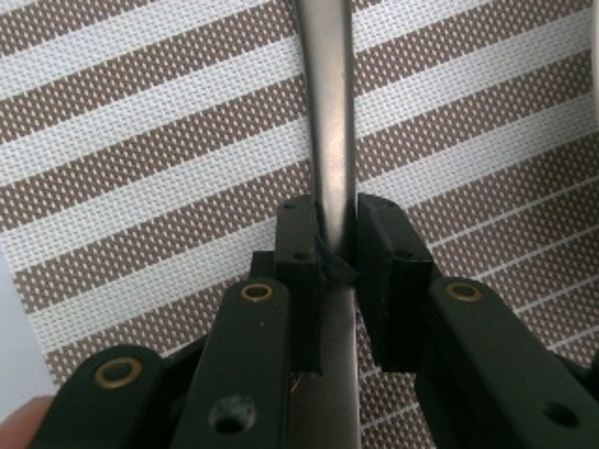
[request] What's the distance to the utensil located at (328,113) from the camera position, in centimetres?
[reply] 9.3 cm
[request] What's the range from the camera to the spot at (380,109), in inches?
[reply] 4.4 in
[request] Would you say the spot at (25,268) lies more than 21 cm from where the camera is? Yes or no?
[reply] no
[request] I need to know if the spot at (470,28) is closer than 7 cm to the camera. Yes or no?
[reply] no
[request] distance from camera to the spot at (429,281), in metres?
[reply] 0.076 m
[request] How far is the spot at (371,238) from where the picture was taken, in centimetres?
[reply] 8.5 cm
